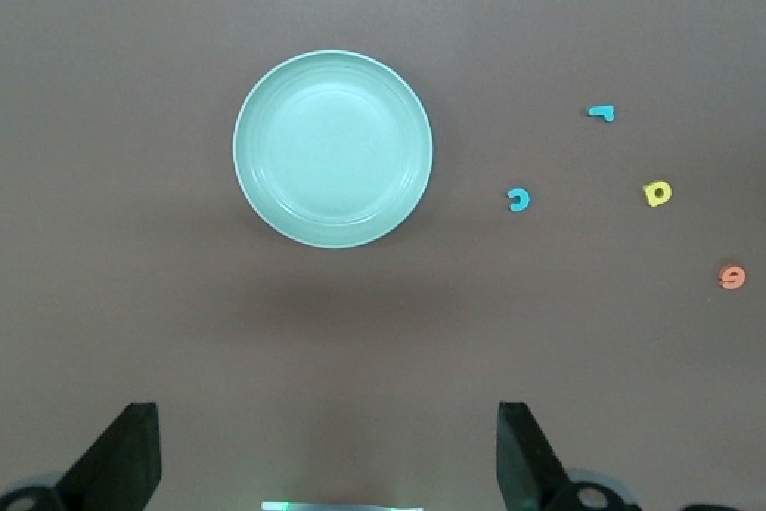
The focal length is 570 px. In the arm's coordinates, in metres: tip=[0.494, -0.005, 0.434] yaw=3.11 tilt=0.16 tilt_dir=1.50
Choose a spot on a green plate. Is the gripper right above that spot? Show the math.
Green plate: at (334, 143)
Spot straight below the gripper: (358, 155)
Offset right in the image ≈ -0.023 m
Offset up in the image ≈ 0.011 m
Image right, in the arm's axes = (cos(yaw), sin(yaw)) = (cos(3.11), sin(3.11)) = (-1.000, 0.032)
Image up, in the arm's axes = (-sin(yaw), cos(yaw)) = (-0.032, -1.000)
Move = offset right × image right + offset up × image up = -0.023 × (-1.000, 0.032) + 0.011 × (-0.032, -1.000) = (0.023, -0.012) m
Target = tip + move = (0.494, -0.005) + (0.023, -0.012) = (0.517, -0.017) m
Length of the move = √(0.023² + (-0.012)²) = 0.026 m
Lined up (within 0.02 m)? 0.026 ≥ 0.02, so no
